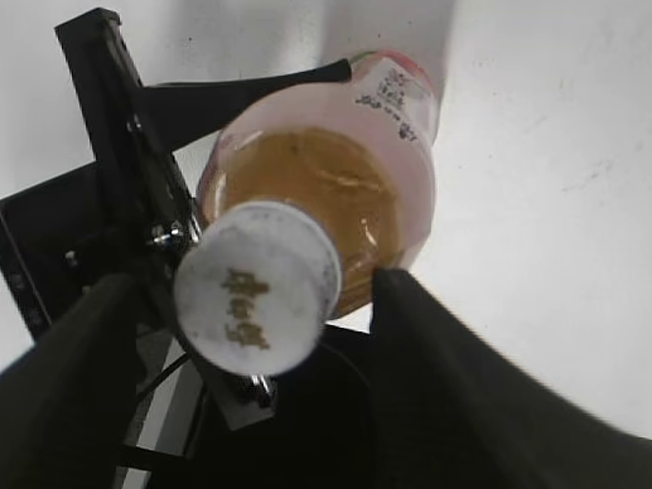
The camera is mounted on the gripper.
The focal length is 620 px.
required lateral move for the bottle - Right.
